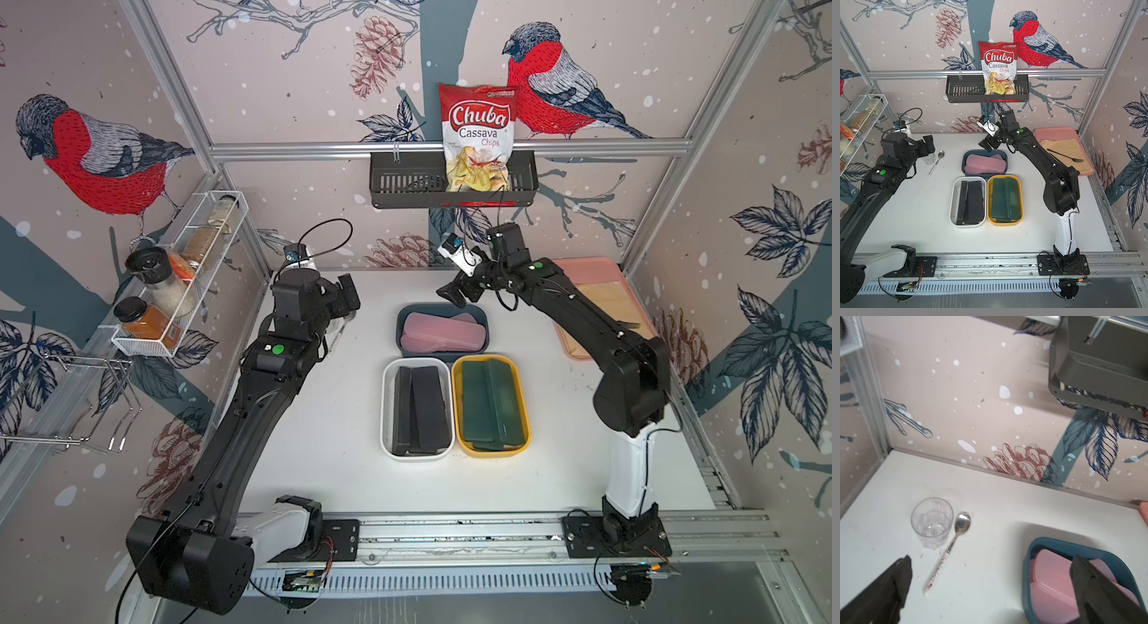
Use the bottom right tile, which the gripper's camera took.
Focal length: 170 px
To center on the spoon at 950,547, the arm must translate left.
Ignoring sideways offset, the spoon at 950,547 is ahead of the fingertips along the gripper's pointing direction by 9 inches.
